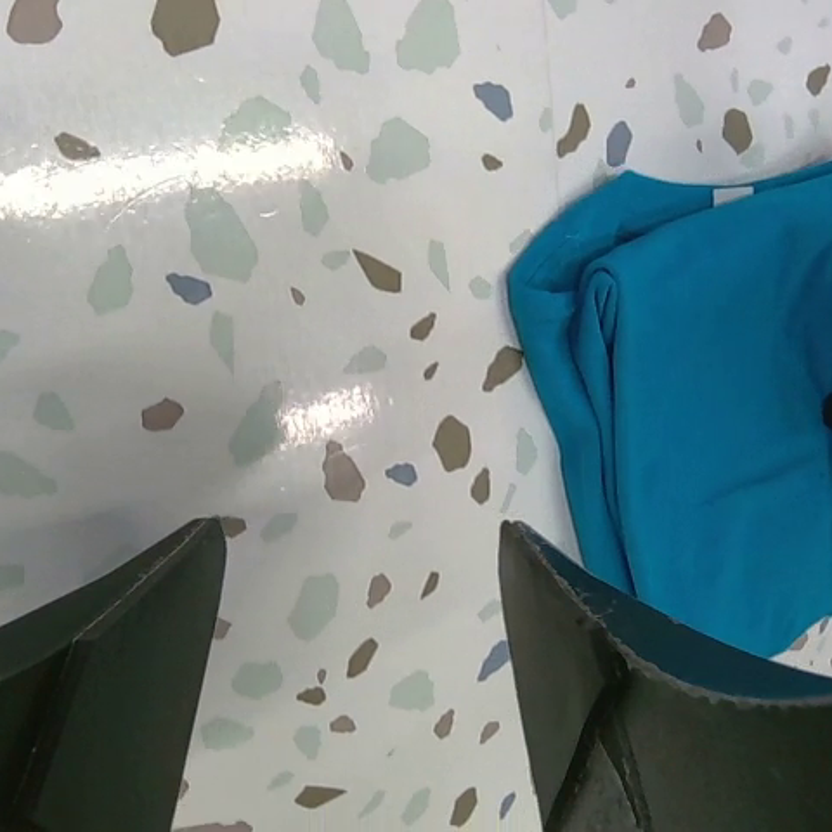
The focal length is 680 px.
Determine if the end effector, advanced 5.2 centimetres along its pointing direction, would still be short of the cloth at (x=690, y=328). Return a boolean.
true

Need the left-right offset of the cloth wrt the fingertips. Use centimetres. Use signs: + is right.
11.0

